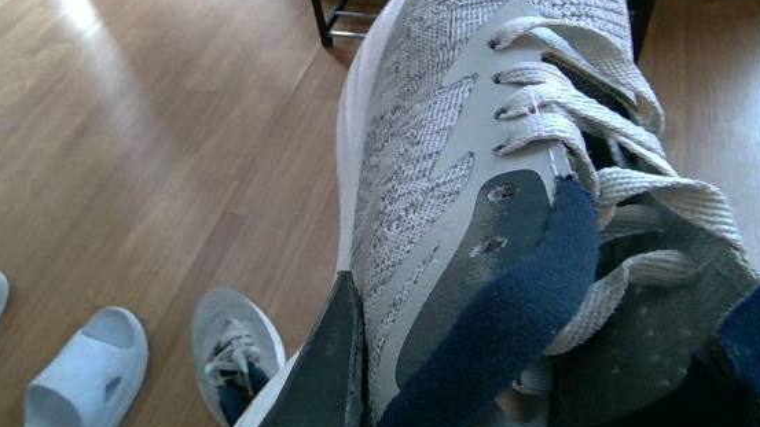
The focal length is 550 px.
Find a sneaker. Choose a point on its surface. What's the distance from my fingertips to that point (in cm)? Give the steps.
Where the fingertips would meet: pixel (368, 288), depth ≈ 10.0 cm
Sneaker: pixel (235, 341), depth ≈ 63.0 cm
Forward = object depth - fingertip depth = 63.0 - 10.0 = 53.0 cm
Right of the fingertips ≈ -11.2 cm
Down from the fingertips ≈ 18.0 cm
Straight-line distance = √(forward² + right² + down²) = √(53.0² + (-11.2)² + 18.0²) = 57.1 cm
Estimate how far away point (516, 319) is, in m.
0.06
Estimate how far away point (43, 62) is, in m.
1.20
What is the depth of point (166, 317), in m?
0.71
